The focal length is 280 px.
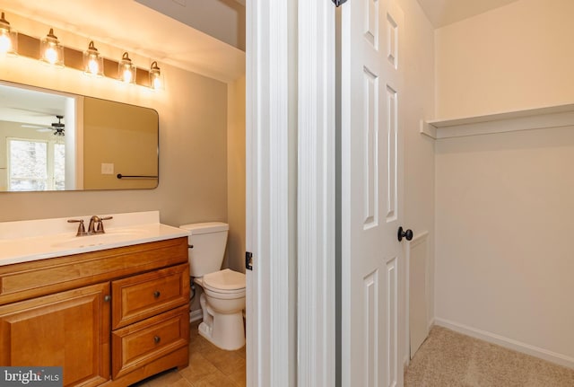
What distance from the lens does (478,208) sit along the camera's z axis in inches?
80.9

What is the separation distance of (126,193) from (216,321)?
1170 millimetres

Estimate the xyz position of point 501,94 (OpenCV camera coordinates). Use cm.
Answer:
(149, -68, 194)

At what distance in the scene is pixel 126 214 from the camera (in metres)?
2.06

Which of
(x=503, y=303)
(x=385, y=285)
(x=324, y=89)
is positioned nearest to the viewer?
(x=324, y=89)

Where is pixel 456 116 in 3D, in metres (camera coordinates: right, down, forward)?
(1.28, -0.58, 2.12)

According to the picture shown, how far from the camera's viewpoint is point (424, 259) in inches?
80.7

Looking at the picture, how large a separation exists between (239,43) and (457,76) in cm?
166

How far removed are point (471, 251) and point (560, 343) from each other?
70cm

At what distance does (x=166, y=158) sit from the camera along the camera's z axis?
7.58 feet

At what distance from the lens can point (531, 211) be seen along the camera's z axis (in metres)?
1.86

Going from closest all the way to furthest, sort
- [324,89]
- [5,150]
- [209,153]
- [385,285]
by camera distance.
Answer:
[324,89] < [385,285] < [5,150] < [209,153]

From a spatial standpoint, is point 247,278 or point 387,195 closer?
point 247,278

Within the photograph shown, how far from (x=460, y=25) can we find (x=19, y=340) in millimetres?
3231

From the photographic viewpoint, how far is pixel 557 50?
174cm

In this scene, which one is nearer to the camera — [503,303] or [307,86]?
[307,86]

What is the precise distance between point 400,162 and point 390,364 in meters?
0.95

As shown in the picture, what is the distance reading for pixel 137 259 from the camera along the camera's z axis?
1621 millimetres

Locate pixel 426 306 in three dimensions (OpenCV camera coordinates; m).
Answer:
(1.04, 0.84, 2.09)

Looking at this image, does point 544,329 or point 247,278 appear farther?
point 544,329

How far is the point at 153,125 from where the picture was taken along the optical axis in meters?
2.21

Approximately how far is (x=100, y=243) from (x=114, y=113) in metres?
1.03

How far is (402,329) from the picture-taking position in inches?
60.6
